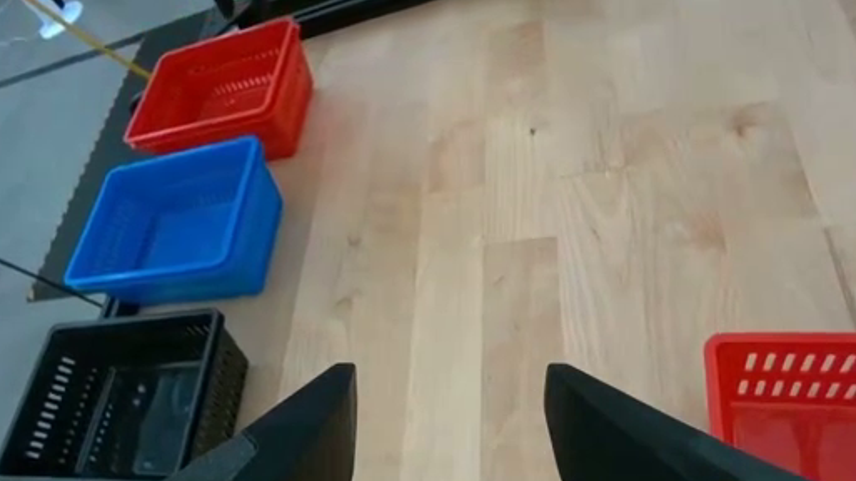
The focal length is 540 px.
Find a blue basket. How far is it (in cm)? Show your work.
Position in the image: (177, 237)
Edge pixels: (84, 232), (280, 213)
Size in the image = √((280 - 84)² + (232 - 213)²) = 197 px
Physical size ≈ 15.4 cm
Depth = focal length · physical size / size in the image = 540 · 15.4 / 197 = 42.2 cm
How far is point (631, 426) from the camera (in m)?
0.076
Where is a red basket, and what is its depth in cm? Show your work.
Position in the image: (229, 87)
Edge pixels: (149, 83), (311, 89)
Size in the image = √((311 - 149)² + (89 - 83)²) = 162 px
Physical size ≈ 15.7 cm
Depth = focal length · physical size / size in the image = 540 · 15.7 / 162 = 52.3 cm
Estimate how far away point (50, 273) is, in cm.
204.2
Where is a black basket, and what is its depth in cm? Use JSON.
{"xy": [129, 405], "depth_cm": 40.1}
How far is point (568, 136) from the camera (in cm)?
37.9
